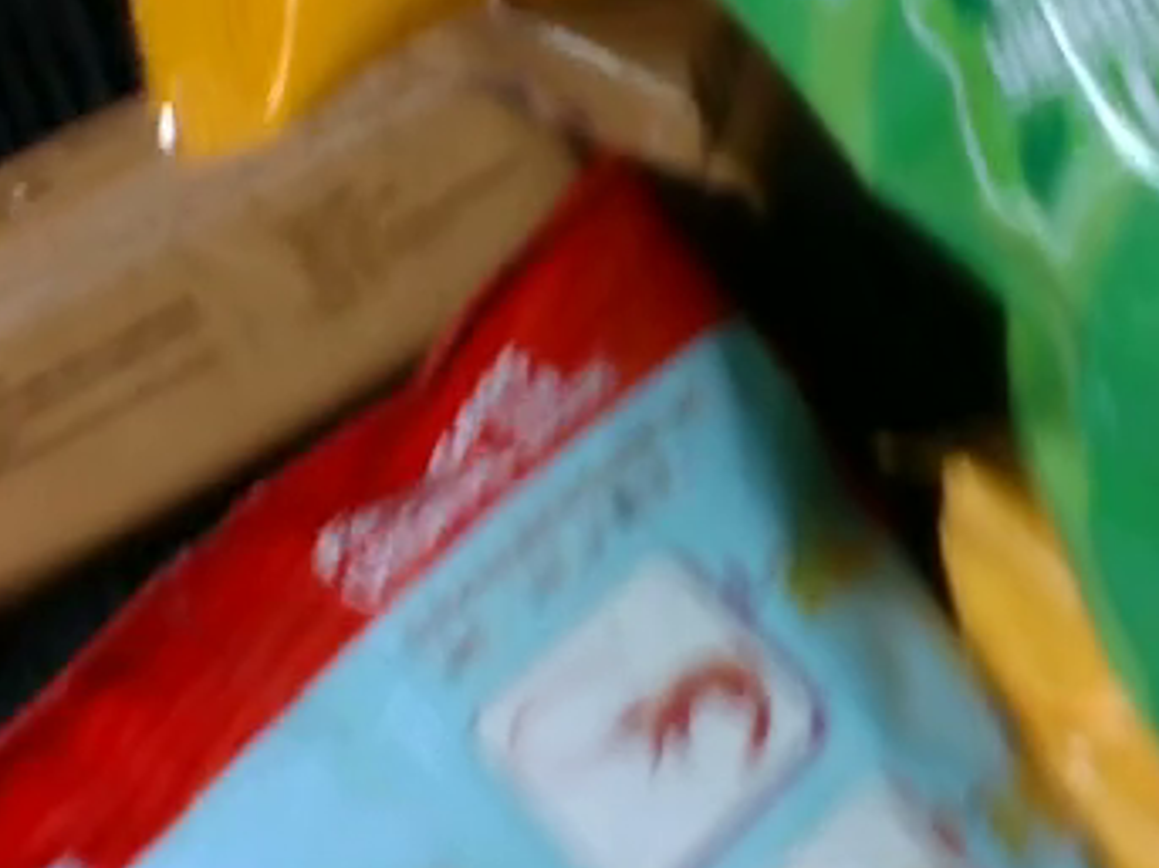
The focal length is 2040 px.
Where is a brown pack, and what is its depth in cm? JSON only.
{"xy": [103, 325], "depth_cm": 28.4}
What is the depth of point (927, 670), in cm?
26.7
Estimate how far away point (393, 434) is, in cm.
26.4
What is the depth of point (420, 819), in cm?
24.9
